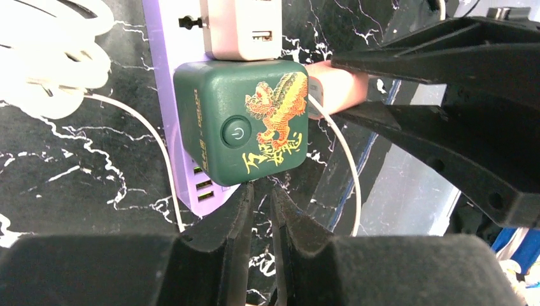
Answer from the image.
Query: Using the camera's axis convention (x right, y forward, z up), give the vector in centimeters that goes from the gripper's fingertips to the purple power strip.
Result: (-4.5, -0.1, 7.6)
